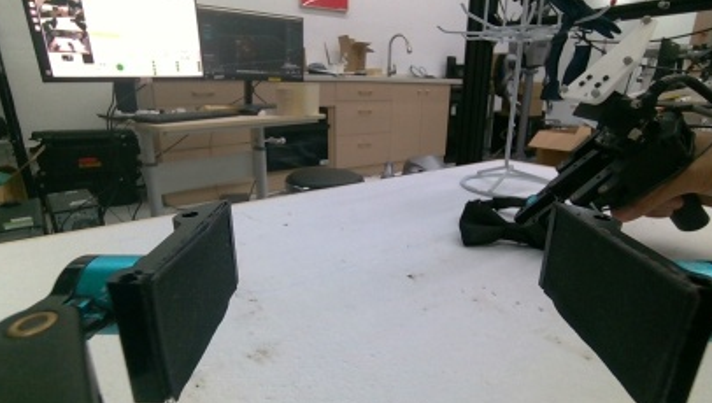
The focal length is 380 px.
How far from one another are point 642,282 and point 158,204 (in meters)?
1.881

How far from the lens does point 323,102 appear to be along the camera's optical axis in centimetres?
289.3

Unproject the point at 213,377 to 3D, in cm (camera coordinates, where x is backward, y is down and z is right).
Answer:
(-18.5, 8.7, -7.0)

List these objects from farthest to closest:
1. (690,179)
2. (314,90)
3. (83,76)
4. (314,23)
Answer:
(314,23)
(314,90)
(83,76)
(690,179)

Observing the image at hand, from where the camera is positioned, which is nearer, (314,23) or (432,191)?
(432,191)

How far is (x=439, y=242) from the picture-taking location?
0.349 m

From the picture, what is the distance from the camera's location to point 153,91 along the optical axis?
2.250 metres

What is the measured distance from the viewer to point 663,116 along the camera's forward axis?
28.8cm

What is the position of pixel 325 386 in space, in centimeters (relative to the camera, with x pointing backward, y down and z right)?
(-18.1, 8.8, -1.5)

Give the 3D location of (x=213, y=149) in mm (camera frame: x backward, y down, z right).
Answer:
(-2439, -333, -920)

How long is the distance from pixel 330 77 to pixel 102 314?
290.1 centimetres

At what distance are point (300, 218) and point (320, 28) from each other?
302.1 centimetres

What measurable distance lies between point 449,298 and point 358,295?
0.061 metres

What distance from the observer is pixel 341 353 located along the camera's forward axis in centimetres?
20.3

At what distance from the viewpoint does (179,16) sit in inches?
62.04

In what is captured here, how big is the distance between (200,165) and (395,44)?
2.328 metres

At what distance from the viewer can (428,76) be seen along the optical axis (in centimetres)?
373.2

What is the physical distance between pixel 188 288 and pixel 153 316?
0.43 inches

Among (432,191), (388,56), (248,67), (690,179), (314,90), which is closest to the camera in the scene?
(690,179)

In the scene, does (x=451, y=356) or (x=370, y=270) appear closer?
(x=451, y=356)

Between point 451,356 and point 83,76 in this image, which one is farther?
point 83,76

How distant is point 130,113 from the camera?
1.582m

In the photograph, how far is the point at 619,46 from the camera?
0.309 metres
